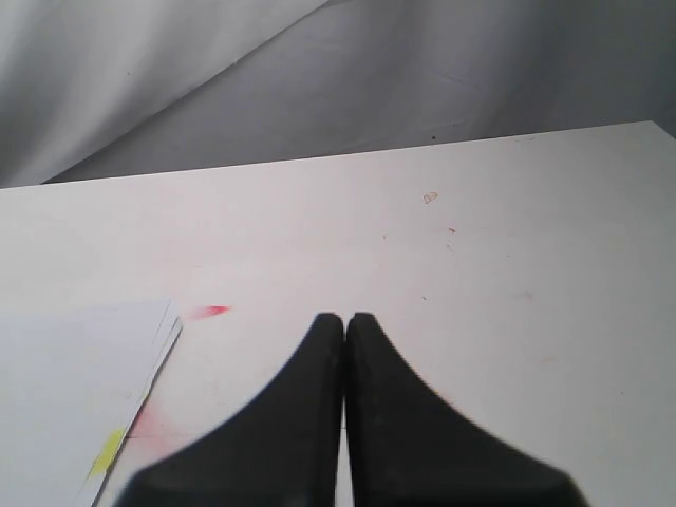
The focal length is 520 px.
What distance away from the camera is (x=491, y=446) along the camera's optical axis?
0.213 ft

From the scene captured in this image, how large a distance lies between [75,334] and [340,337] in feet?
1.314

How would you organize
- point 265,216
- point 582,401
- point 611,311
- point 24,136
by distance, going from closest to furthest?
point 582,401 → point 611,311 → point 265,216 → point 24,136

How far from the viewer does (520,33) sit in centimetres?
85.9

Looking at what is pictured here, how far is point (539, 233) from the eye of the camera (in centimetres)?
47.4

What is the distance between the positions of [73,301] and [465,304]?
344 mm

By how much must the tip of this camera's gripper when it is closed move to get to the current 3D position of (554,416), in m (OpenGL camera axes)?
(0.129, -0.077, -0.197)

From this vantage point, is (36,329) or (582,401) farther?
(36,329)

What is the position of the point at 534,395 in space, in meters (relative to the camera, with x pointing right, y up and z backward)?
(0.125, -0.102, -0.331)

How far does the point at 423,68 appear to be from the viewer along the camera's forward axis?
2.922ft

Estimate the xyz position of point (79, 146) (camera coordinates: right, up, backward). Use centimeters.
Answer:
(-47.1, 16.0, -96.0)

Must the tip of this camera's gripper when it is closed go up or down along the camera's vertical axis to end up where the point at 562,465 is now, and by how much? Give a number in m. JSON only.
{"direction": "down", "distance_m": 0.095}

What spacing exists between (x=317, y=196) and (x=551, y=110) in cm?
55.9

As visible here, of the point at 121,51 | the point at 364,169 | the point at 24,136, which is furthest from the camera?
the point at 24,136

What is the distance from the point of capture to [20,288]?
50.1 cm

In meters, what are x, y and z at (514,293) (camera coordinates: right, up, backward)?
(0.140, -0.047, -0.413)

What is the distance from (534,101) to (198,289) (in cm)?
71.3

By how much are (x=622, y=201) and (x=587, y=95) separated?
18.98 inches

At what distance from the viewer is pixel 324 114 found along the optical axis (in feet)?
3.051

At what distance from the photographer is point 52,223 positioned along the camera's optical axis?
1.980ft

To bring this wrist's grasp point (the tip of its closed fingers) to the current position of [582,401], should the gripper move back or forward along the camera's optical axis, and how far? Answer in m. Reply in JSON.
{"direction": "forward", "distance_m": 0.204}

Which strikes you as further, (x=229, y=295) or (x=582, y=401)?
(x=229, y=295)

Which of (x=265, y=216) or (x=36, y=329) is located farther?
(x=265, y=216)

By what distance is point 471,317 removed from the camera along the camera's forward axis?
1.299 ft

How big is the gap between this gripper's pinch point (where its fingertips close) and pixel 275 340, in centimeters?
28.8

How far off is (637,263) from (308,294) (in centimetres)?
26.9

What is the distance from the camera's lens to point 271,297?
44.4 cm
